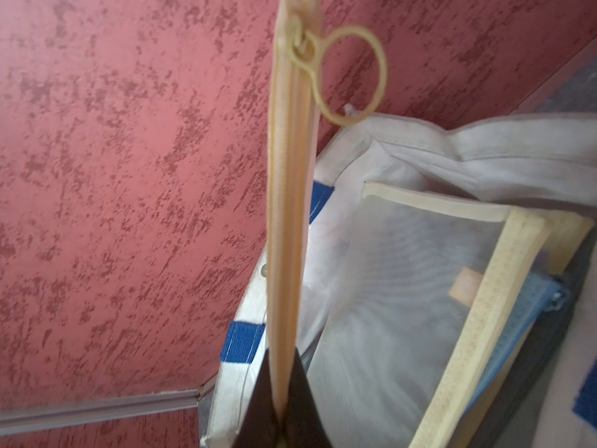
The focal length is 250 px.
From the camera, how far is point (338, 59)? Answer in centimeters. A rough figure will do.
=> 22 centimeters
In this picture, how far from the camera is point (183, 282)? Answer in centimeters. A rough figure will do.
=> 36 centimeters
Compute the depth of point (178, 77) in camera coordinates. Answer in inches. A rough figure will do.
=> 7 inches
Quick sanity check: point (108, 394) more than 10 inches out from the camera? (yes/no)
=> Yes
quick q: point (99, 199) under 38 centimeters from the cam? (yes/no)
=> Yes
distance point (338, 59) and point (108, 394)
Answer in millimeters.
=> 820 millimeters
